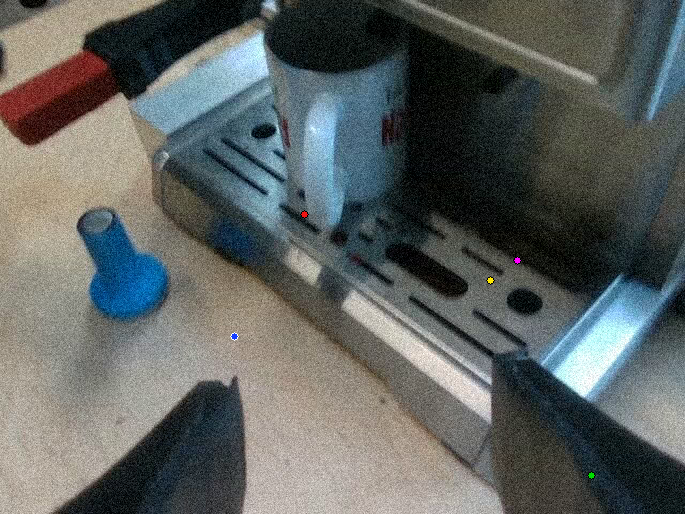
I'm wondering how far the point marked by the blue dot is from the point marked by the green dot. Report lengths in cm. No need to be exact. ~36 centimetres.
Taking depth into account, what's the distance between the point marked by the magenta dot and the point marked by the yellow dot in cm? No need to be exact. ~2 centimetres.
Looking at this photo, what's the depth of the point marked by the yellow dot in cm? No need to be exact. ~37 centimetres.
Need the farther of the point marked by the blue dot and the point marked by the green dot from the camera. The point marked by the blue dot.
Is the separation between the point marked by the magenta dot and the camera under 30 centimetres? Nope.
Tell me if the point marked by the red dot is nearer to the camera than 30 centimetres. Nope.
